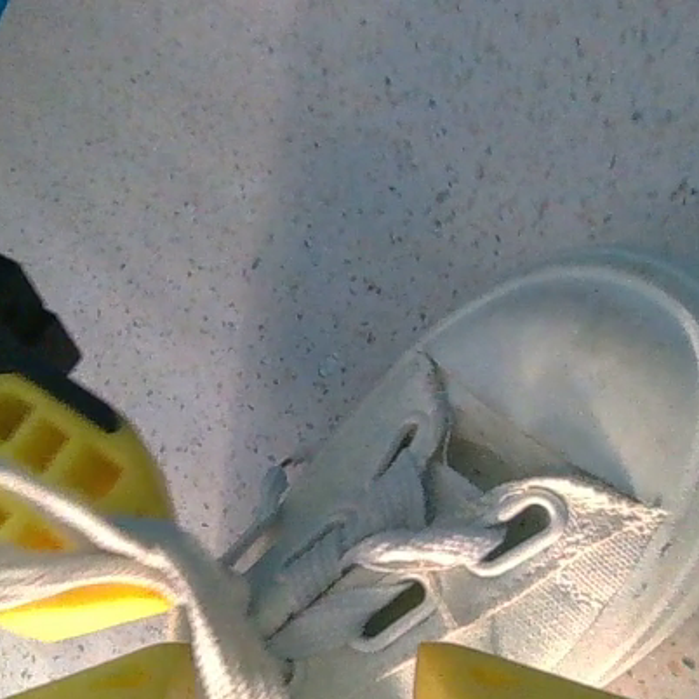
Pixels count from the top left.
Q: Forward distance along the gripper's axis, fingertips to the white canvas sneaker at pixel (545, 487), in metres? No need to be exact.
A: about 0.05 metres
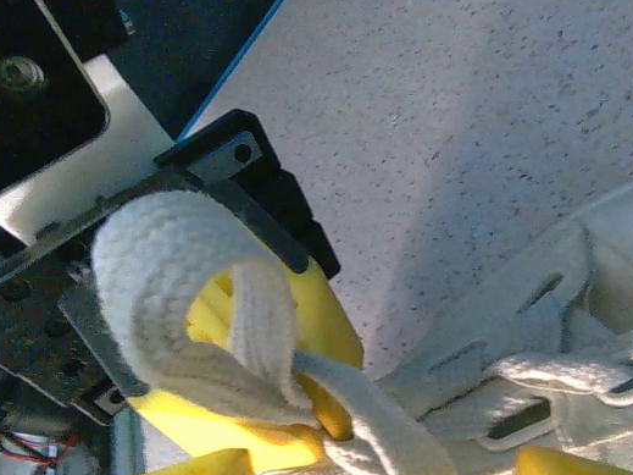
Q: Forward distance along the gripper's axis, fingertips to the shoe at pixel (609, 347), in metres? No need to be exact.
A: about 0.03 metres
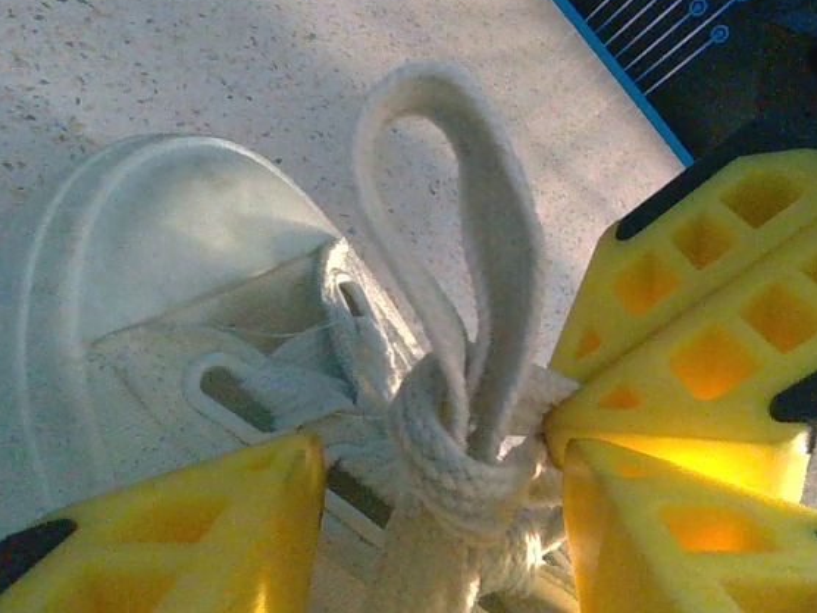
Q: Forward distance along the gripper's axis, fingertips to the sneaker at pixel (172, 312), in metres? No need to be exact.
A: about 0.03 metres
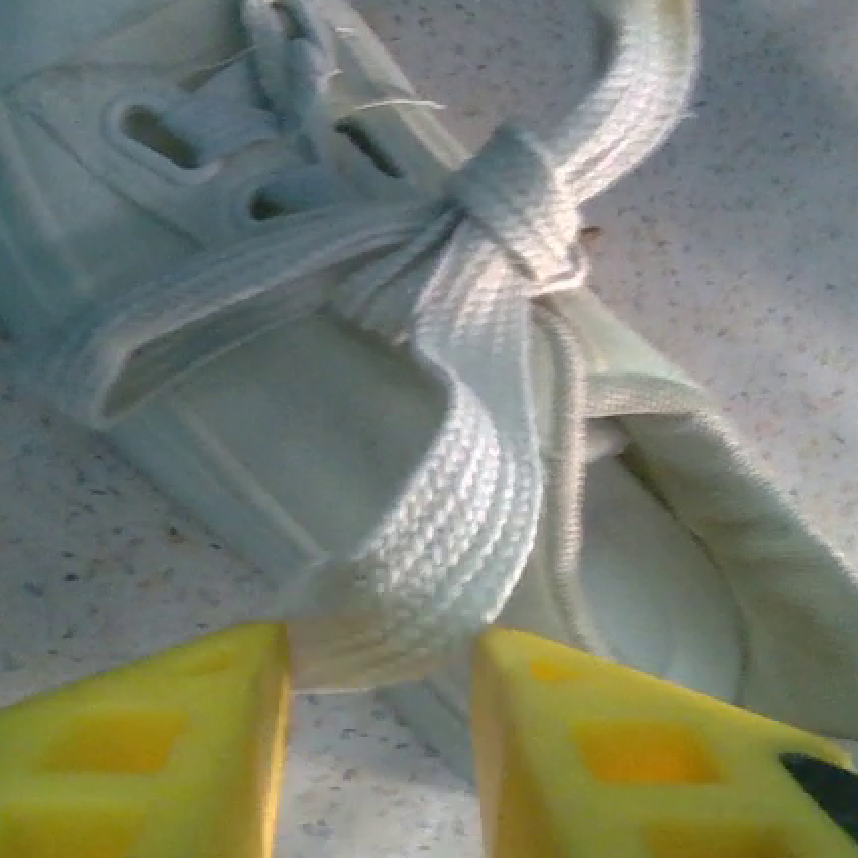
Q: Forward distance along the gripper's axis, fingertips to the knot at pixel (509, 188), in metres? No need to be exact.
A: about 0.04 metres
